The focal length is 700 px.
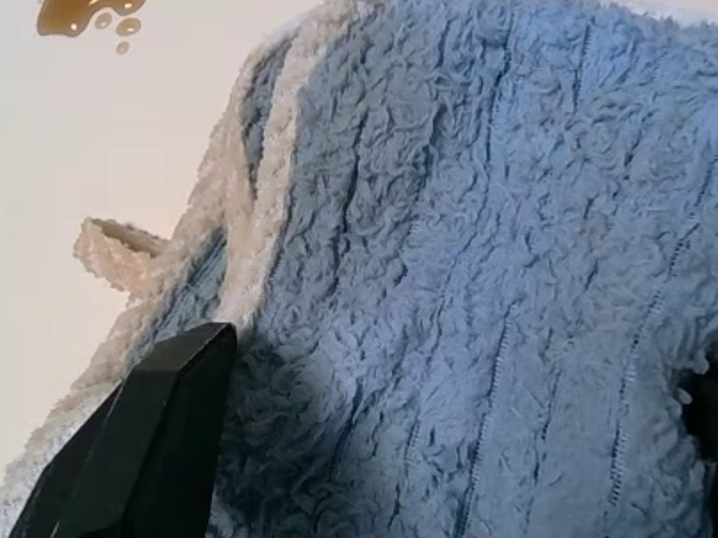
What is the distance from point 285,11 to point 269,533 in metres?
0.12

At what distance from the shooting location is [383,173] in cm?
11.5

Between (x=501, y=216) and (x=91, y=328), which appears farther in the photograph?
(x=91, y=328)

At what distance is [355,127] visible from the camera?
118mm

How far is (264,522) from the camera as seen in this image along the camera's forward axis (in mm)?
108

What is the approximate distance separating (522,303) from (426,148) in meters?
0.03

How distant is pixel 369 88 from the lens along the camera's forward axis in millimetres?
119

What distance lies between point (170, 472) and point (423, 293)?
0.05 m

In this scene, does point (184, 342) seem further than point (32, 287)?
No

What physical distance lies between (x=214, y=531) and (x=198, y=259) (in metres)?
0.05

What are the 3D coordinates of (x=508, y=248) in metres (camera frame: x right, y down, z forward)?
(0.023, -0.003, 0.107)

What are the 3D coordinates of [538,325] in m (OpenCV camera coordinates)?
(0.027, 0.008, 0.103)

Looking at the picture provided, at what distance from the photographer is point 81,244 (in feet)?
0.55

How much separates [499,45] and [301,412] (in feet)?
0.22

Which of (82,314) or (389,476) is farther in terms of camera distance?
(82,314)

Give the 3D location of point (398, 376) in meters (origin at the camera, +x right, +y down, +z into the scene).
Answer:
(0.006, 0.016, 0.106)

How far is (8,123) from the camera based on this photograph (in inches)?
7.86

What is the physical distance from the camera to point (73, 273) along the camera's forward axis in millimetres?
170

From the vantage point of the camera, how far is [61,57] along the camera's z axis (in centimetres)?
19.9

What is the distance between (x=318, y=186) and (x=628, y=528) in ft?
0.23

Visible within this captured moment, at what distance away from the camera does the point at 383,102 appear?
0.385ft
